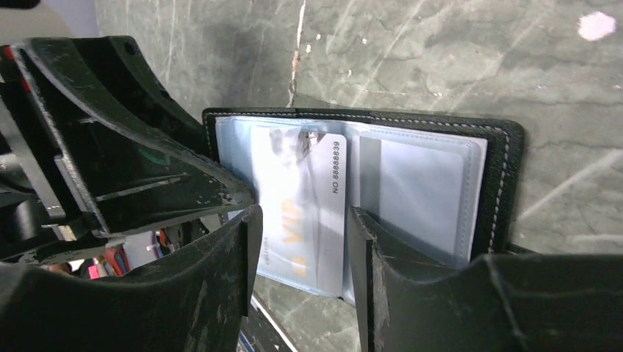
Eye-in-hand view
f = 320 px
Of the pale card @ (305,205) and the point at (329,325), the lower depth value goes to the pale card @ (305,205).
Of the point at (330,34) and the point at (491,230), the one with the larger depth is the point at (330,34).
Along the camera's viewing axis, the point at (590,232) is 9.0 cm out.
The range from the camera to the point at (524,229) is 10.3 cm.
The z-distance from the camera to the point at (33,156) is 15.1 cm.
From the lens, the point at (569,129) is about 8.9 cm away.
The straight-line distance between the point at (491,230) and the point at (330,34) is 10.7 cm.
